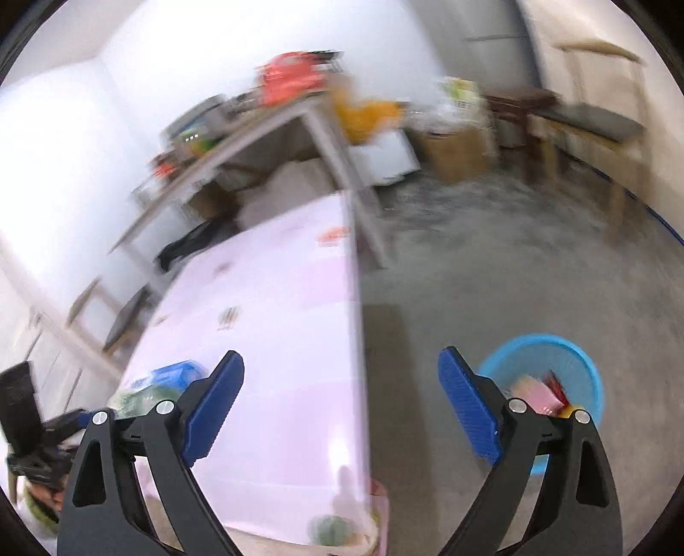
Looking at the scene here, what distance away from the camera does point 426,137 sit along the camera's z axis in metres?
1.20

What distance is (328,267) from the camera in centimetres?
36.2

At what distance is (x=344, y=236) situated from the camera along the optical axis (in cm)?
40.4

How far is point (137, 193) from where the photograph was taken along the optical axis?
3.418 ft

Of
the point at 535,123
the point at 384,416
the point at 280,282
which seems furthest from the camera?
the point at 535,123

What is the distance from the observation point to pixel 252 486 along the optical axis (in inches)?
6.74

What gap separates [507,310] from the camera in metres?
0.66

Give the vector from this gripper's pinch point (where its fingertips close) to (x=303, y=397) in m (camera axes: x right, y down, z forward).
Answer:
(-0.033, 0.068, 0.095)

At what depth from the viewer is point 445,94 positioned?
1.49 metres

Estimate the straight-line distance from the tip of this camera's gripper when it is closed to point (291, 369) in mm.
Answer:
146

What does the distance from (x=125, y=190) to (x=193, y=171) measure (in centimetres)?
150.6

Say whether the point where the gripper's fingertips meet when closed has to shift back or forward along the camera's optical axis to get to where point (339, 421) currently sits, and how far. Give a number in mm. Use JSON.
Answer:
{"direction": "forward", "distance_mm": 64}

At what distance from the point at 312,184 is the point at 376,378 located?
105.5 cm

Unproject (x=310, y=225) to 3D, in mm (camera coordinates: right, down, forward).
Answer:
(-55, -110, 494)

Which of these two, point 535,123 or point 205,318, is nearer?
point 205,318

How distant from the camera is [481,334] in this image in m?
0.66

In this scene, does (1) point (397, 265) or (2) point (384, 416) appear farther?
(1) point (397, 265)

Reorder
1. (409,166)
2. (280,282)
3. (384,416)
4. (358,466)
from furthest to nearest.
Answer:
(409,166) → (384,416) → (280,282) → (358,466)

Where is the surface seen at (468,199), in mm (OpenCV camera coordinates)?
(622, -400, 1113)

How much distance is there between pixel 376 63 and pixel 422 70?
13.87 inches

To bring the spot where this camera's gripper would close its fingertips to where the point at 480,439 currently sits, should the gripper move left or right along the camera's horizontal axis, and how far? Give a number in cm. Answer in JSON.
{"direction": "right", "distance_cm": 4.2}

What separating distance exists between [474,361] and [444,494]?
0.36 m

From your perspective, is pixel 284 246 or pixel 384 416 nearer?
pixel 284 246

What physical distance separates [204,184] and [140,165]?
0.89 m

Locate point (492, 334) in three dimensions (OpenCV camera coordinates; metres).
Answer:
(0.426, 0.141, 0.637)

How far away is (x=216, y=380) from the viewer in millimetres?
82

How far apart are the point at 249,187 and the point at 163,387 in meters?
1.58
